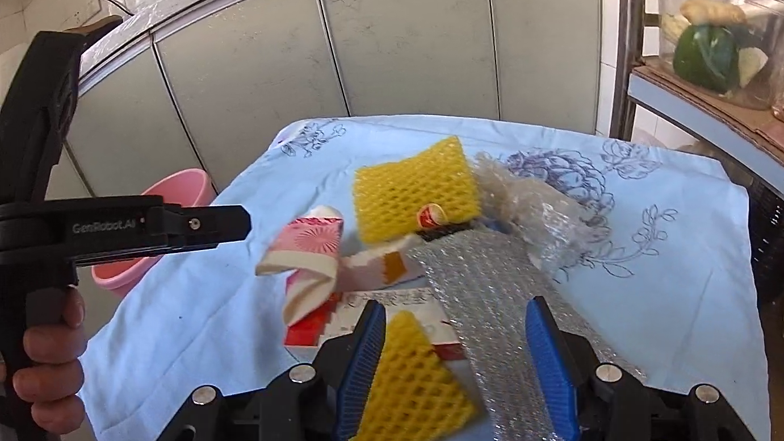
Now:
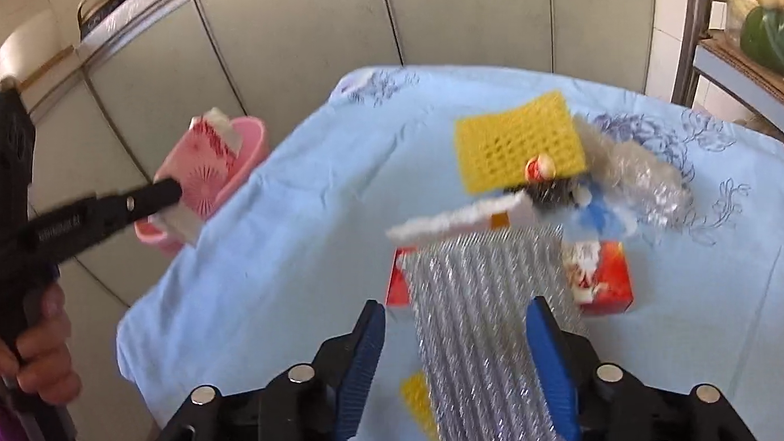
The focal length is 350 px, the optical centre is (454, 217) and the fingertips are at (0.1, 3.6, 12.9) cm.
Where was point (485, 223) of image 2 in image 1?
[380, 272]
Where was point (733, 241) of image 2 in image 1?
[655, 269]
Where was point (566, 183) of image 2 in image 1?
[467, 227]
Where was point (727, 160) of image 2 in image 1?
[651, 186]
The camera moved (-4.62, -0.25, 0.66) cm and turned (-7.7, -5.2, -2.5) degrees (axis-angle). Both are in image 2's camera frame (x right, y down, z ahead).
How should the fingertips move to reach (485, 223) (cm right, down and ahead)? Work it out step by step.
Same point in image 1: (380, 272)
Lens distortion: small
Corrected for the turn = (380, 272) rotated by (7.7, 5.2, 2.5) degrees = (412, 222)
Shift in x = 412 − 485 = -73 px
Pixels from centre = 412 − 454 = -42 px
Depth = (focal length × move right − pixels from centre × move ahead) / shift = (350 × (-4.62) − (-42) × 0.66) / (-73) = (-1617 − (-27.72)) / (-73) = -1589.28 / (-73) = 21.8 cm
Right of the camera = (x − centre x) × depth / focal length = (485 − 454) × 21.8 / 350 = 1.9 cm
Down from the camera = (y − centre y) × depth / focal length = (223 − 217) × 21.8 / 350 = 0.4 cm
Offset = (right, down, depth) − fingertips = (1.9, 0.4, 21.8) − (0.1, 3.6, 12.9) = (1.8, -3.2, 8.9) cm
If I closed now, would that point be between the fingertips? no
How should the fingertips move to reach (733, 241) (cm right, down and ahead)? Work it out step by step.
Same point in image 1: (655, 269)
Lens distortion: too large to triangulate
Estimated depth ≈ 19.3 cm
Right of the camera ≈ 20.1 cm
Down from the camera ≈ 1.8 cm
Offset = (right, down, depth) − fingertips = (20.1, 1.8, 19.3) − (0.1, 3.6, 12.9) = (20.0, -1.8, 6.4) cm
If I closed now, would that point be between the fingertips? no
